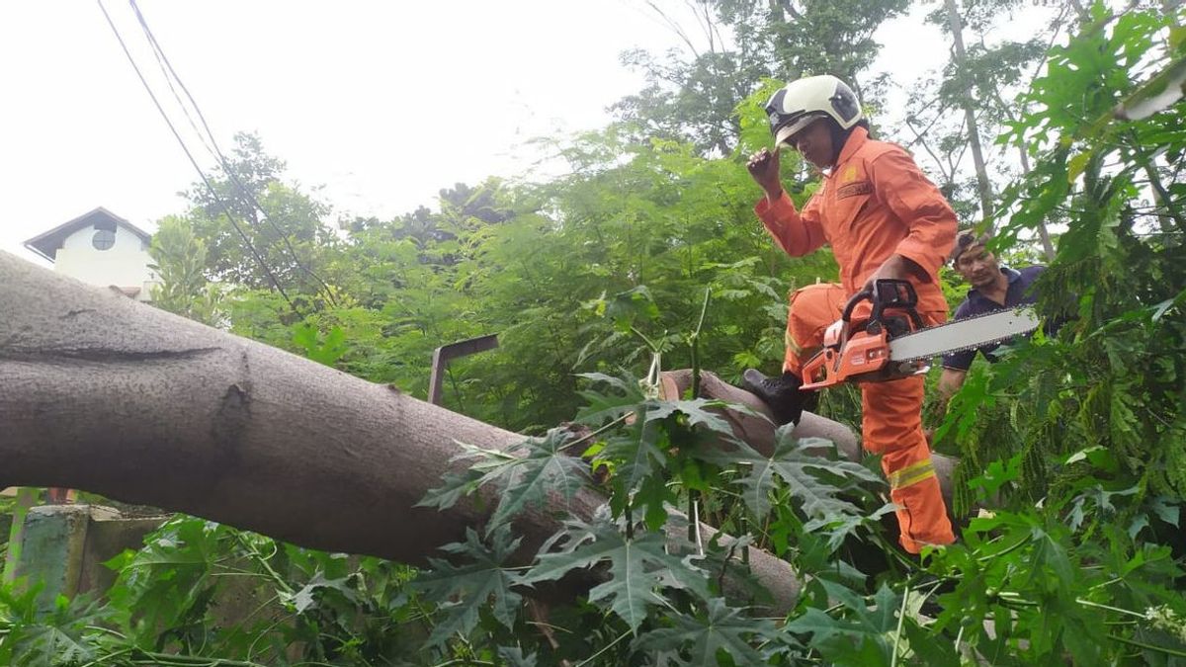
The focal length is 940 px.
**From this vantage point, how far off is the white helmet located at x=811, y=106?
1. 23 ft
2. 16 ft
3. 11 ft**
3

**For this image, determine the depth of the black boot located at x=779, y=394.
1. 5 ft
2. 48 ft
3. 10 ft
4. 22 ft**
3

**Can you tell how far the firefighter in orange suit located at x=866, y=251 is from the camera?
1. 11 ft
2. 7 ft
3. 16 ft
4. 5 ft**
1

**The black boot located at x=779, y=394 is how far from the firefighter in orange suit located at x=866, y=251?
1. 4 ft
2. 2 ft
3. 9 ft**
2

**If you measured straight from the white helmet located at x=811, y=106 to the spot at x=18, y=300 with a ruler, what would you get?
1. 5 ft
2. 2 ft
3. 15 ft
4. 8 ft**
4

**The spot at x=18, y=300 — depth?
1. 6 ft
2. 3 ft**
1

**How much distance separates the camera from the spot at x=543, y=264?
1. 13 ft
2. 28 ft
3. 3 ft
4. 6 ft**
1

